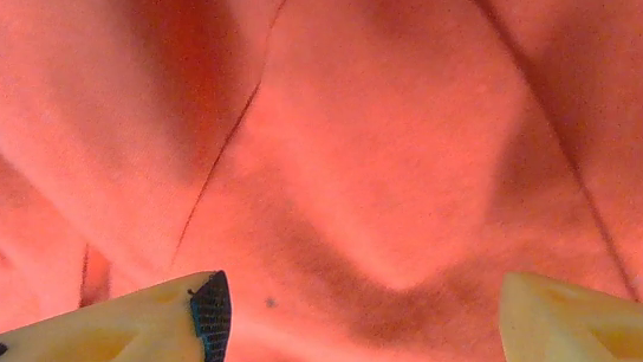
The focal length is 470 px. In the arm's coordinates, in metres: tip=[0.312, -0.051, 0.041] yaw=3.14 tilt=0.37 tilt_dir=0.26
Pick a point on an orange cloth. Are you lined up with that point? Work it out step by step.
Orange cloth: at (369, 72)
Where the gripper would land: (402, 205)
Gap right in the picture ≈ -0.010 m
Gap up in the picture ≈ 0.033 m
Picture right, in the arm's axes = (cos(yaw), sin(yaw)) = (cos(3.14), sin(3.14)) = (-1.000, 0.002)
Picture up, in the arm's axes = (-sin(yaw), cos(yaw)) = (-0.002, -1.000)
Move = gap right · picture right + gap up · picture up = -0.010 · (-1.000, 0.002) + 0.033 · (-0.002, -1.000) = (0.010, -0.033) m
Goal = tip + move = (0.312, -0.051) + (0.010, -0.033) = (0.322, -0.084) m
Length of the move = √(0.010² + (-0.033)²) = 0.034 m
Lined up (within 0.02 m)? 0.034 ≥ 0.02, so no
